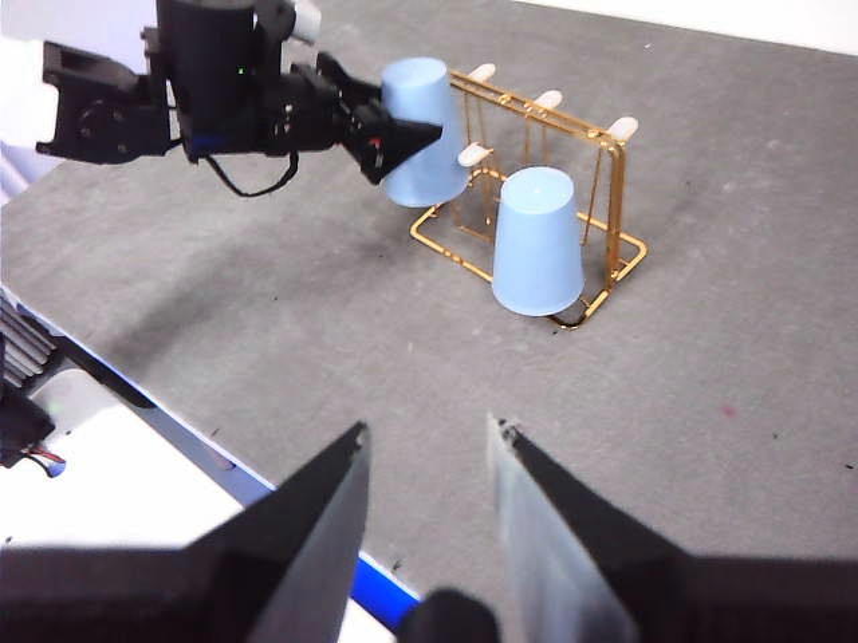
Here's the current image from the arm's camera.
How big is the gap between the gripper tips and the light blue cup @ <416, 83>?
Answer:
My estimate: 40.9 centimeters.
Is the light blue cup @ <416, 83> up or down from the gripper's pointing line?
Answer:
Shift up.
